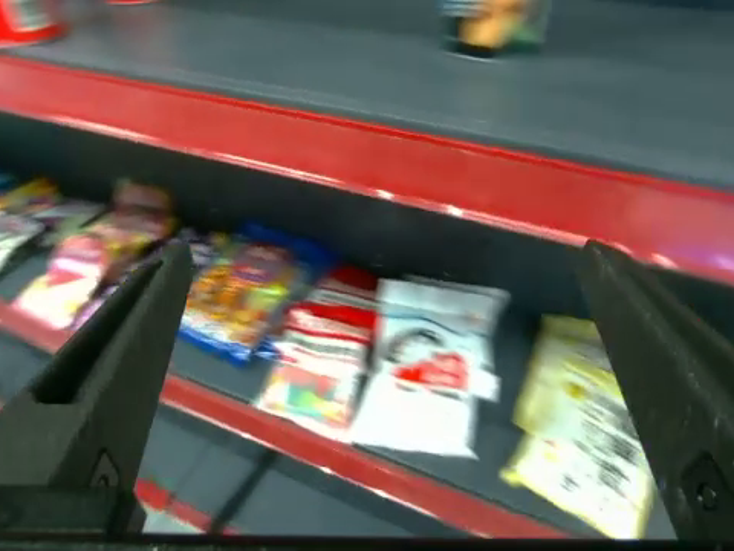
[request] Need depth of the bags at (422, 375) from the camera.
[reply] Somewhere near 62 cm.
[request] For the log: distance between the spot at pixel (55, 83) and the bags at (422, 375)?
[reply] They're about 48 cm apart.
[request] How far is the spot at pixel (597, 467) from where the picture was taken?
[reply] Roughly 56 cm.
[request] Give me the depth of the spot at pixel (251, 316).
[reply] Depth: 69 cm.
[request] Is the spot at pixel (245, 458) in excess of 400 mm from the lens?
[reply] yes
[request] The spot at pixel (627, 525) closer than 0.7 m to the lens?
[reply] yes
